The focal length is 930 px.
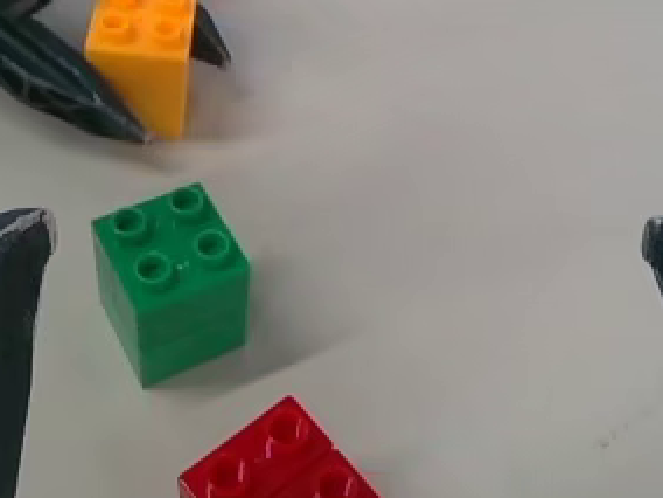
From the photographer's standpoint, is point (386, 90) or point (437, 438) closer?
point (437, 438)

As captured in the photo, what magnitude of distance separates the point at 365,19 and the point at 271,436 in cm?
18.9

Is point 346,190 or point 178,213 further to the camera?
point 346,190

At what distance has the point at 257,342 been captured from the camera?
10.06 inches

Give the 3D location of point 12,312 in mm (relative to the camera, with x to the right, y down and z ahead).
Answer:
(-30, 6, 87)

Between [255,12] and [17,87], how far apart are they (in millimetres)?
97

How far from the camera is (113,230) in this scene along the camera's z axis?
224 millimetres

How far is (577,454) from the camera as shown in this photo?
0.246 metres

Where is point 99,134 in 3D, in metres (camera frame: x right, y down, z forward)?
(-0.073, -0.036, 0.287)

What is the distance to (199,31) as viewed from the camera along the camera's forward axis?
296 mm

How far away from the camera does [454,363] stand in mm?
259

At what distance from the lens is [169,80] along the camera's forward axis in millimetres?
276

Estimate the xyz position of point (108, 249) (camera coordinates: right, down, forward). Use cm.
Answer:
(-5.4, 0.0, 22.5)

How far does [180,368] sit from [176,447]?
0.021 m

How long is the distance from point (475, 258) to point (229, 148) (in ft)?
0.277

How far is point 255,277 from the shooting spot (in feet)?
0.879

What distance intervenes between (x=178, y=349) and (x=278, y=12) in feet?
0.496

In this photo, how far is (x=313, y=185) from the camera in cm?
29.0

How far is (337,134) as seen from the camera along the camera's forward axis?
0.304 metres

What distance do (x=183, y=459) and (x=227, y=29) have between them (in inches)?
6.37
